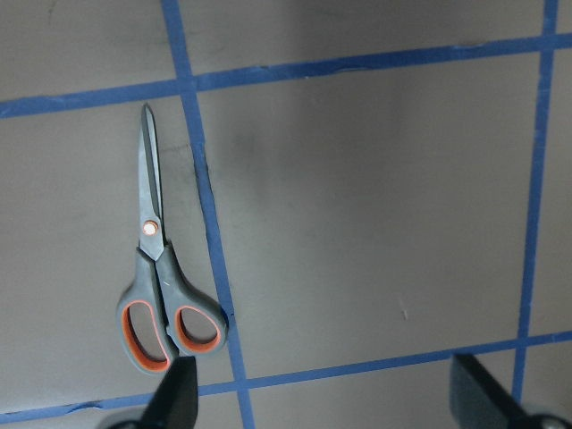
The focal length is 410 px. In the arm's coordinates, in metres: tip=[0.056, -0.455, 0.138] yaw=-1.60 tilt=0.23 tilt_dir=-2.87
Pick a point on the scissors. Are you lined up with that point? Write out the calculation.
Scissors: pixel (159, 286)
Spot straight below the gripper: (290, 228)
Offset right in the image ≈ -0.099 m
Offset up in the image ≈ -0.041 m
Image right, in the arm's axes = (cos(yaw), sin(yaw)) = (cos(-1.60), sin(-1.60)) = (-0.029, -1.000)
Image up, in the arm's axes = (-sin(yaw), cos(yaw)) = (1.000, -0.029)
Move = offset right × image right + offset up × image up = -0.099 × (-0.029, -1.000) + (-0.041) × (1.000, -0.029) = (-0.038, 0.100) m
New position = tip + move = (0.056, -0.455) + (-0.038, 0.100) = (0.018, -0.355) m
Length of the move = √((-0.038)² + 0.100²) = 0.107 m
Lined up (within 0.02 m)? 0.107 ≥ 0.02, so no
